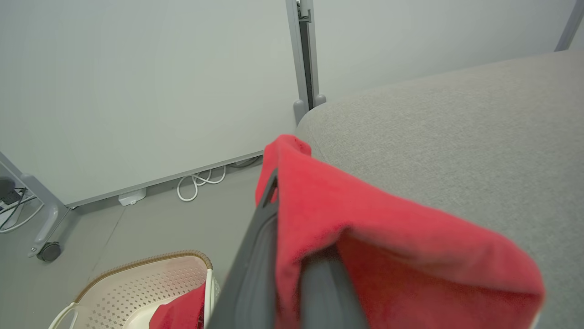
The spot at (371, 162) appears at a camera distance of 302 mm.
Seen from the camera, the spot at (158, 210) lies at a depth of 813 mm.
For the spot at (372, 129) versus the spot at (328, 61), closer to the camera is the spot at (372, 129).
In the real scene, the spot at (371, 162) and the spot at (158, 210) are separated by 805 mm, point to point.
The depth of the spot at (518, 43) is 798 mm.
